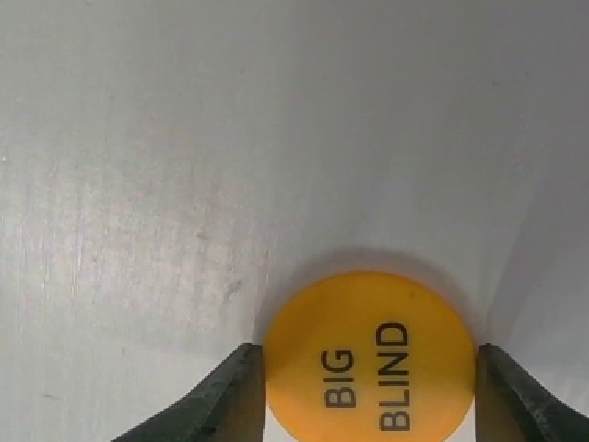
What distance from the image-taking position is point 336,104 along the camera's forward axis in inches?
5.26

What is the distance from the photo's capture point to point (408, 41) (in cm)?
12.8

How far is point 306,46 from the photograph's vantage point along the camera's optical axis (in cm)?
13.1

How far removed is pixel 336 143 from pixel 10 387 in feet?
0.325

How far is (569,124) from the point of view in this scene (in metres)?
0.127

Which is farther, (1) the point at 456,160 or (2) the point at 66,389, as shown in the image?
(2) the point at 66,389

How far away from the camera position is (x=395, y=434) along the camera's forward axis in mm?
146

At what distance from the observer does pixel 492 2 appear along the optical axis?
12.3cm

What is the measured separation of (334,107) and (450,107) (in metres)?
0.022

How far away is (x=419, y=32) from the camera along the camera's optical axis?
0.416ft

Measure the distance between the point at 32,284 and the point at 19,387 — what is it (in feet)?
0.093

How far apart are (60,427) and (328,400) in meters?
0.069

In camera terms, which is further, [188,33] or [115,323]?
[115,323]

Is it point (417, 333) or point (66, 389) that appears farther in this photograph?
point (66, 389)

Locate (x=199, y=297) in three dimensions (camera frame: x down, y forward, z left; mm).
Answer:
(17, 152, 20)

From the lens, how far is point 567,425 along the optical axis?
0.299 feet

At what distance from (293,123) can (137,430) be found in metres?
0.067

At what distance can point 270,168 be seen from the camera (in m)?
0.140

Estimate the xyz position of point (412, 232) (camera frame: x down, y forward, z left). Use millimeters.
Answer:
(3, 139, -25)

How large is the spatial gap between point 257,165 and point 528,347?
0.232 ft

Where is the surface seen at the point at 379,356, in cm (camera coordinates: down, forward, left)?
(2.9, 14.2, -1.8)
